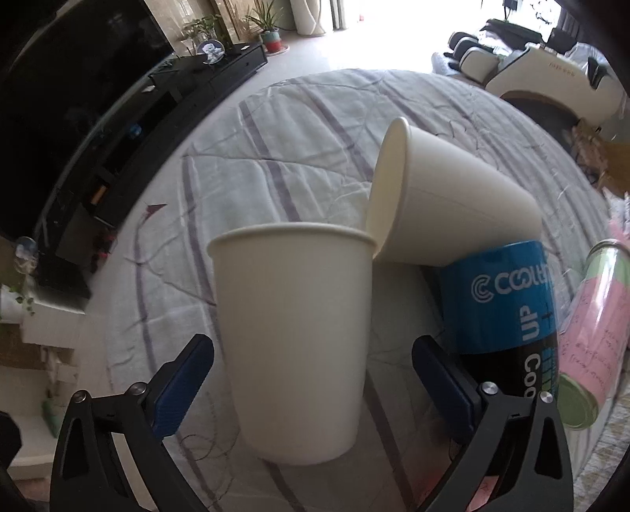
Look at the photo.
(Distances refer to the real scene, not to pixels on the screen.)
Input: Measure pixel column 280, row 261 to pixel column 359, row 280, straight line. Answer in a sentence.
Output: The straight-line distance between pixel column 280, row 261 and pixel column 359, row 280 is 2.8 centimeters.
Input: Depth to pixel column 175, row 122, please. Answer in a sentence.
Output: Looking through the camera, pixel column 175, row 122 is about 105.2 centimeters away.
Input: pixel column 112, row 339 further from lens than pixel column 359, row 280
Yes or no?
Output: yes
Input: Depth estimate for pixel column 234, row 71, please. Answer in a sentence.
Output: The camera is separated from pixel column 234, row 71 by 115.0 centimeters.
